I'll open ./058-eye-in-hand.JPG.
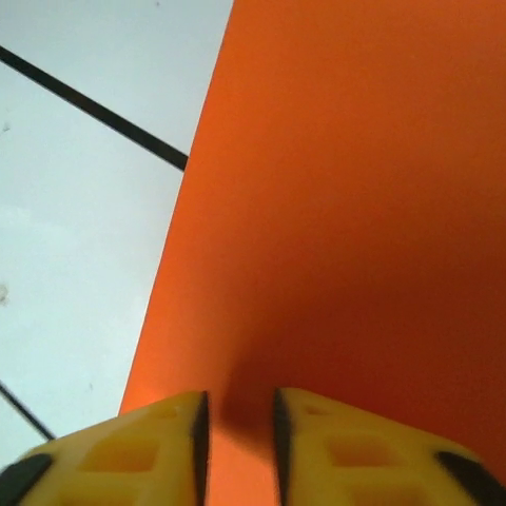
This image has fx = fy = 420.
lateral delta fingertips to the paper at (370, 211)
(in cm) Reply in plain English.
In the left-right direction, the paper at (370, 211) is displaced from the claw by 2.5 cm right.
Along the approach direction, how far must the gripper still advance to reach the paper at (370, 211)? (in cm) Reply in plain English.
Counting only the direction the gripper points, the paper at (370, 211) is ahead of the jaw tips by 0.9 cm.
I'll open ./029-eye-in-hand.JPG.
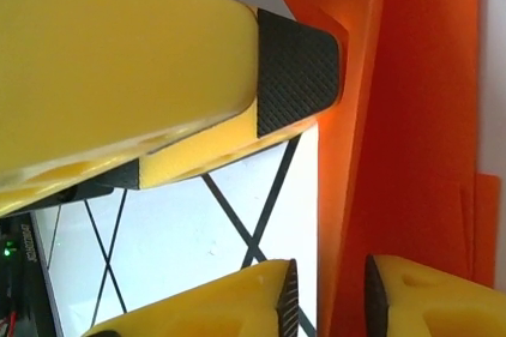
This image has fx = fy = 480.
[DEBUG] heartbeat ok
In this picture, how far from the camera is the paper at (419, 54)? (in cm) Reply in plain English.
The distance from the camera to the paper at (419, 54) is 9.5 cm.
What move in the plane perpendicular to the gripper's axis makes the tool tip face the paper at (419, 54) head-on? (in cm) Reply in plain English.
Before approaching the paper at (419, 54), the arm must first move 1.7 cm right and 3.9 cm up.
